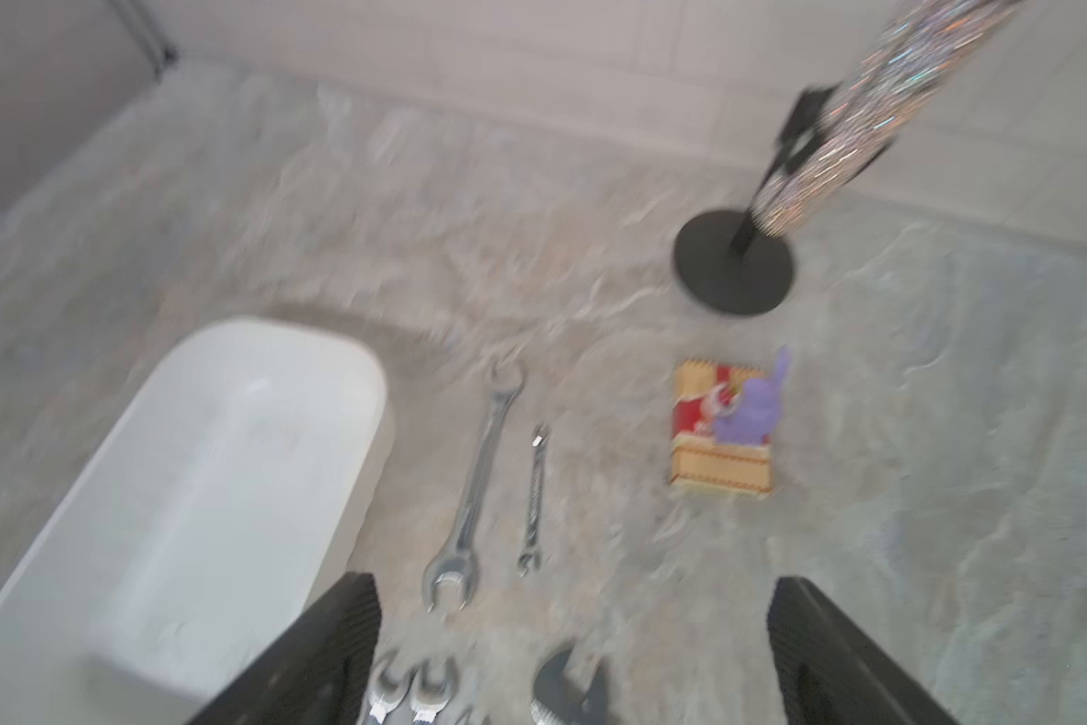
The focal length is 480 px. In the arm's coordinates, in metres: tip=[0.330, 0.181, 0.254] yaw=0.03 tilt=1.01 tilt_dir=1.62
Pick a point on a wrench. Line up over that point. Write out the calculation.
Wrench: at (451, 566)
Spot straight below the gripper: (586, 610)
Error right in the picture ≈ -0.089 m
Error up in the picture ≈ 0.023 m
Picture right, in the arm's axes = (cos(yaw), sin(yaw)) = (cos(0.03), sin(0.03)) = (1.000, 0.030)
Picture up, in the arm's axes = (-sin(yaw), cos(yaw)) = (-0.030, 1.000)
Move = error right × picture right + error up × picture up = -0.089 × (1.000, 0.030) + 0.023 × (-0.030, 1.000) = (-0.090, 0.020) m
Target = tip + move = (0.330, 0.181) + (-0.090, 0.020) = (0.240, 0.201) m
Distance to move = √((-0.090)² + 0.020²) = 0.092 m
Already lined up (within 0.02 m)? 0.092 ≥ 0.02, so no
